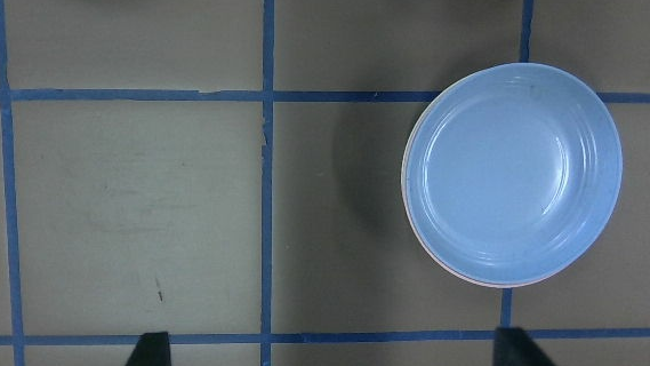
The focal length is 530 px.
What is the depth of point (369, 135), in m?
0.507
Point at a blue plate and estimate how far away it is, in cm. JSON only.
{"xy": [511, 169], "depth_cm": 50.8}
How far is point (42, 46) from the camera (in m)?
0.484
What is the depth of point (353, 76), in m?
0.499
